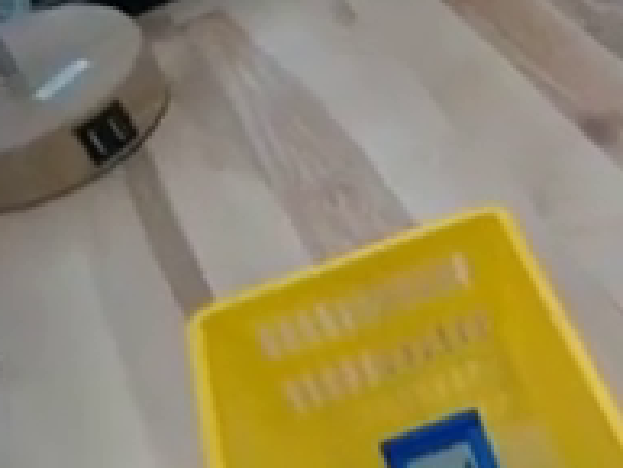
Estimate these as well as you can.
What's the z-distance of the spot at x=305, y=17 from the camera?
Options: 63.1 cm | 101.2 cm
63.1 cm
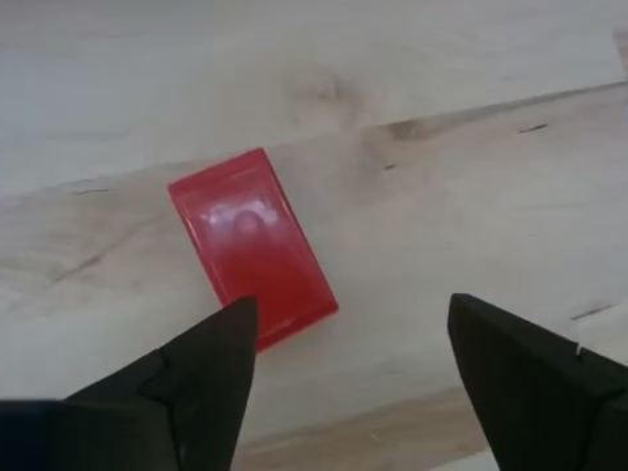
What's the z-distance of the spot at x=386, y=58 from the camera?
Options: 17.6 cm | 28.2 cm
17.6 cm
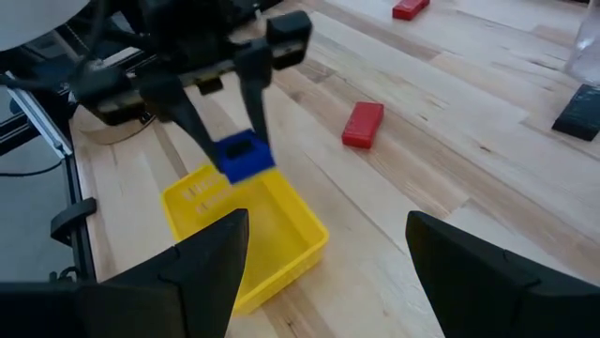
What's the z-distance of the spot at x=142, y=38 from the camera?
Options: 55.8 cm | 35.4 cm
55.8 cm
